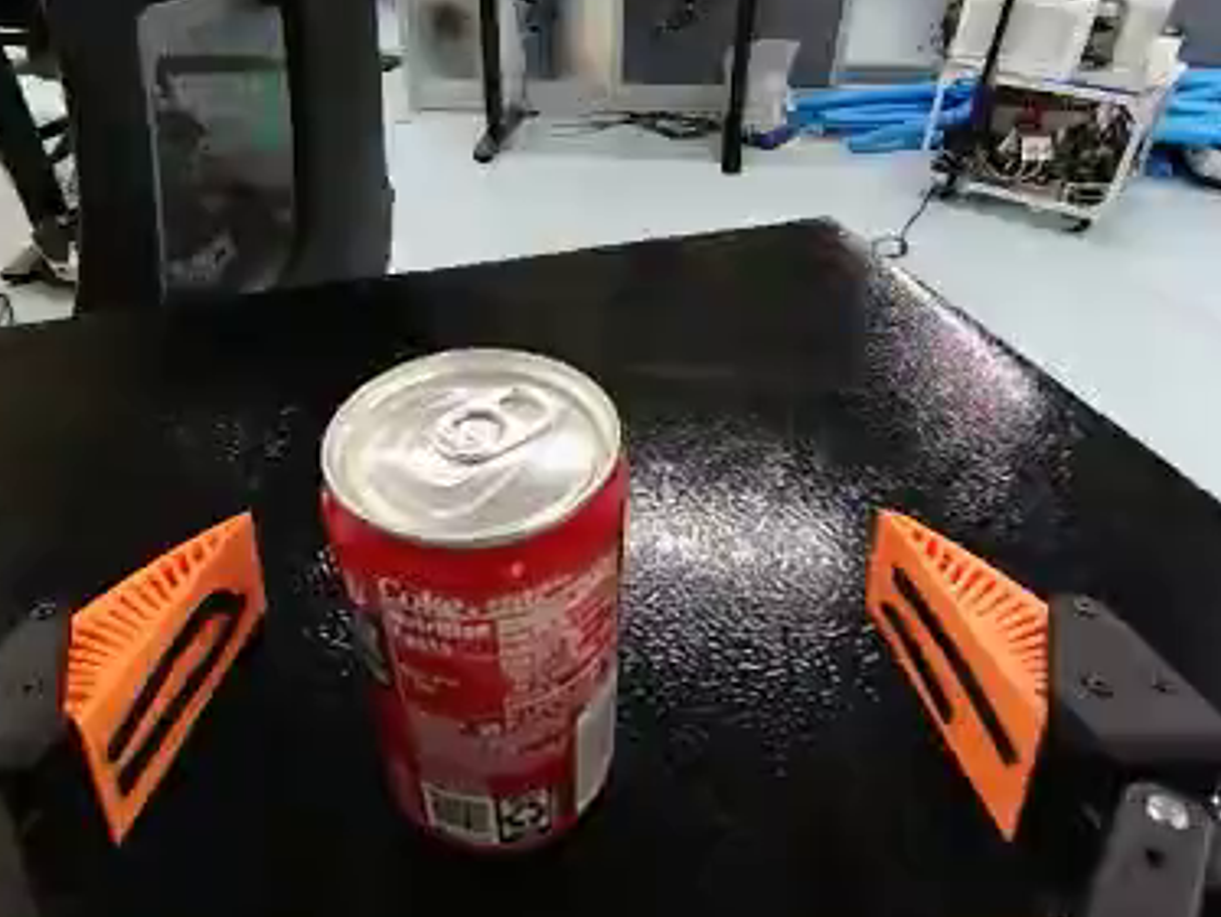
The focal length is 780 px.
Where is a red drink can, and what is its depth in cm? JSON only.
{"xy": [488, 644], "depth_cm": 13.5}
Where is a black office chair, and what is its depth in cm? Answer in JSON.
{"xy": [236, 40], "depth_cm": 51.8}
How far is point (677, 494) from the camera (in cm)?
27.7
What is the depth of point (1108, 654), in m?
0.128
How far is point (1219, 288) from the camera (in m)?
2.067
